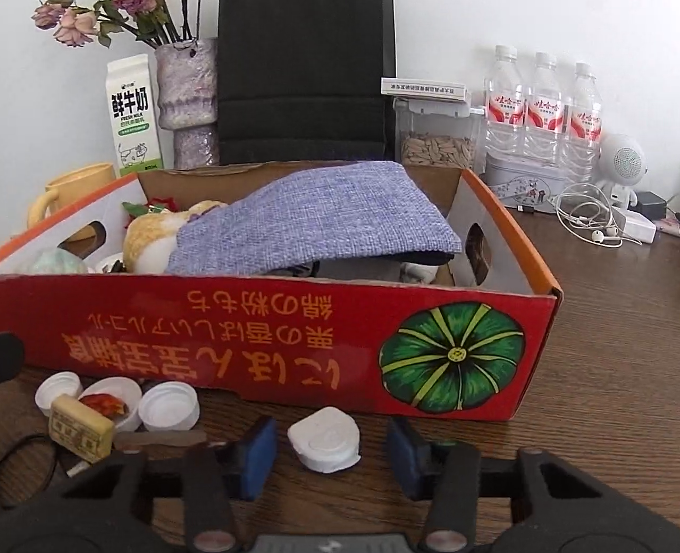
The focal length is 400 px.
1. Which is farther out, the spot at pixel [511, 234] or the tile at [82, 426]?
The spot at pixel [511, 234]
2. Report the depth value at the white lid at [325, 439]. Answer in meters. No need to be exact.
Roughly 0.14 m
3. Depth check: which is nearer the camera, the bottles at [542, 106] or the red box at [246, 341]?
The red box
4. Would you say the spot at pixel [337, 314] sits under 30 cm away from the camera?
Yep
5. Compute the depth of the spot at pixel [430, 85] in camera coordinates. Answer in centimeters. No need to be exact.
Roughly 41 cm
